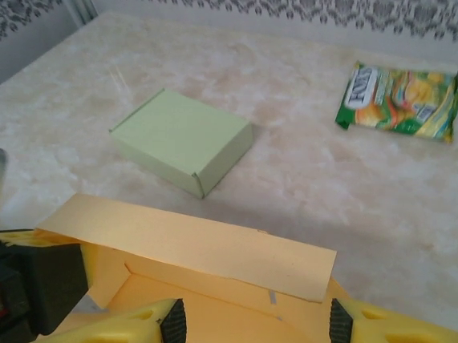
camera-frame move from the paper box at (x=230, y=274) to the green box at (x=189, y=142): 65 millimeters left, 105 millimeters up and 206 millimeters forward
Increasing the gripper's distance from the snack packet at (x=412, y=103) requires a lateral move to the left.
the snack packet at (x=412, y=103) is the destination; in depth from the camera, the paper box at (x=230, y=274) goes farther
Looking at the image, the paper box at (x=230, y=274) is positioned relative to the snack packet at (x=412, y=103) in this vertical direction: down.
